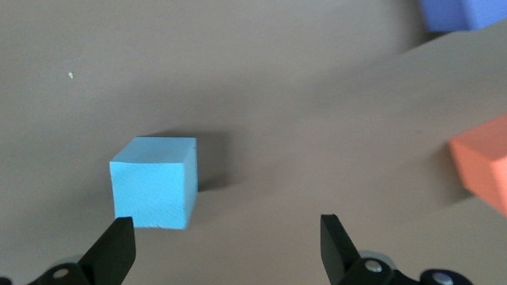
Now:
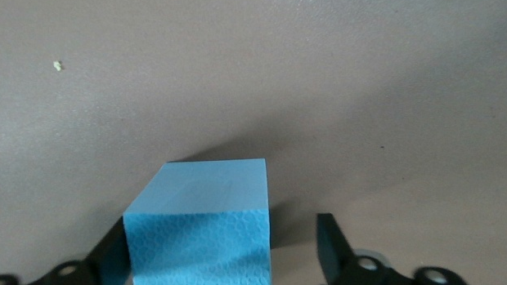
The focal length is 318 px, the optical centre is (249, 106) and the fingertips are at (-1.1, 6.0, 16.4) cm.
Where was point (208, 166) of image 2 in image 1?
[163, 140]
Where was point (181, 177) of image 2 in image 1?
[143, 146]
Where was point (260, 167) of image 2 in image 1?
[191, 143]
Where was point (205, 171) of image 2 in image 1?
[159, 143]
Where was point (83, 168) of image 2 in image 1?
[84, 137]
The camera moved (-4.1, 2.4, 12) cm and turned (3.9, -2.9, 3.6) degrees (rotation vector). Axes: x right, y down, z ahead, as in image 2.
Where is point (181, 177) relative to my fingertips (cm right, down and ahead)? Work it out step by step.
Match in image 1: (143, 146)
Lens distortion: small
Without the rotation = (143, 146) rotated by (-3.9, 2.9, -3.6) degrees = (163, 174)
Shift in x = 163 - 181 = -18 px
Pixels from centre = 163 - 249 = -86 px
Depth = (focal length × move right - pixels from centre × move ahead) / shift = (318 × (-4.1) - (-86) × 12) / (-18) = (-1303.8 - (-1032)) / (-18) = -271.8 / (-18) = 15.1 cm
Right of the camera = (x - centre x) × depth / focal length = (181 - 249) × 15.1 / 318 = -3.2 cm
Down from the camera = (y - centre y) × depth / focal length = (177 - 106) × 15.1 / 318 = 3.4 cm
Offset = (right, down, depth) - fingertips = (-3.2, 3.4, 15.1) - (-1.1, 6.0, 16.4) = (-2.1, -2.6, -1.3) cm
Between the fingers? no
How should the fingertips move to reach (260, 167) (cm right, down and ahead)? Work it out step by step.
Match in image 1: (191, 143)
Lens distortion: small
Without the rotation = (191, 143) rotated by (-3.9, 2.9, -3.6) degrees = (210, 168)
Shift in x = 210 - 260 = -50 px
Pixels from centre = 210 - 249 = -39 px
Depth = (focal length × move right - pixels from centre × move ahead) / shift = (318 × (-4.1) - (-39) × 12) / (-50) = (-1303.8 - (-468)) / (-50) = -835.8 / (-50) = 16.7 cm
Right of the camera = (x - centre x) × depth / focal length = (260 - 249) × 16.7 / 318 = 0.6 cm
Down from the camera = (y - centre y) × depth / focal length = (167 - 106) × 16.7 / 318 = 3.2 cm
Offset = (right, down, depth) - fingertips = (0.6, 3.2, 16.7) - (-1.1, 6.0, 16.4) = (1.7, -2.8, 0.3) cm
Between the fingers? no
